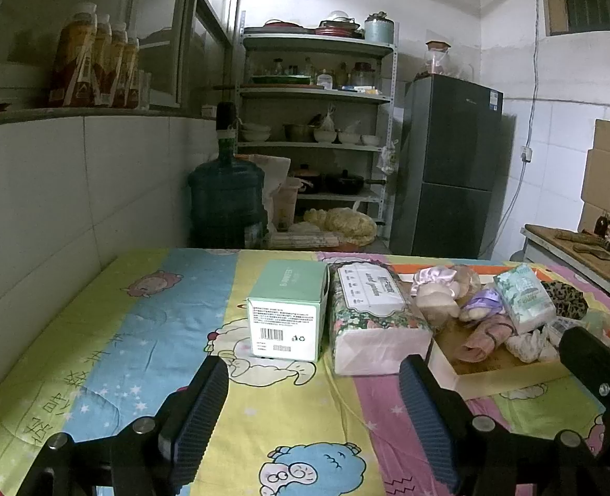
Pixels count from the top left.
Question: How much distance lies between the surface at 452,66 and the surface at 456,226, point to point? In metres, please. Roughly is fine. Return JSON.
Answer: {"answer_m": 1.4}

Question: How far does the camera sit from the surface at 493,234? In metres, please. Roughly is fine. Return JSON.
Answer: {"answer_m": 2.2}

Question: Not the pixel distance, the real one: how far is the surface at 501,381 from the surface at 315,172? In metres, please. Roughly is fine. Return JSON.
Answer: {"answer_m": 2.0}

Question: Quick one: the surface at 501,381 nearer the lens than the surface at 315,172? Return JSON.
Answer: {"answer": true}

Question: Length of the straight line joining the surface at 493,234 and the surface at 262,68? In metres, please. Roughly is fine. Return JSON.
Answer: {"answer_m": 2.1}

